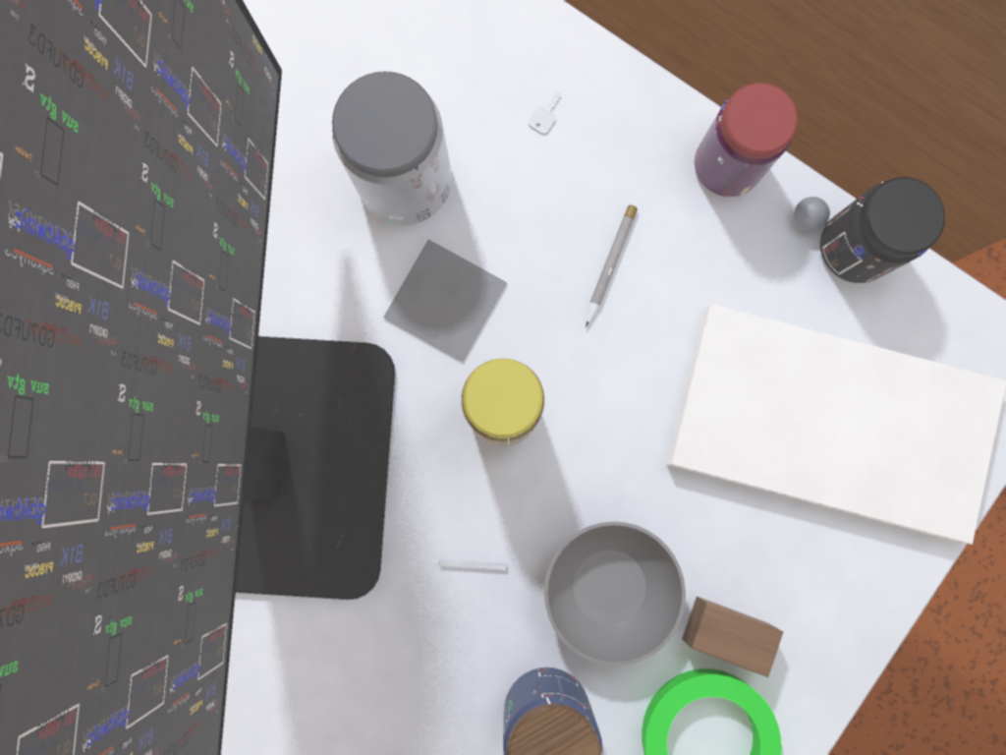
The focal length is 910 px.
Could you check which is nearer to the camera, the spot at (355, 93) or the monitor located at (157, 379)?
the monitor located at (157, 379)
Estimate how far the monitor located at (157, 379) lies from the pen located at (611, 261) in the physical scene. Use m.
0.438 meters
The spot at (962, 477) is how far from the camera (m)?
0.763 meters
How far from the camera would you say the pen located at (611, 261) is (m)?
0.799 meters
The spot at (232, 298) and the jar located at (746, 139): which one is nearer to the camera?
the spot at (232, 298)
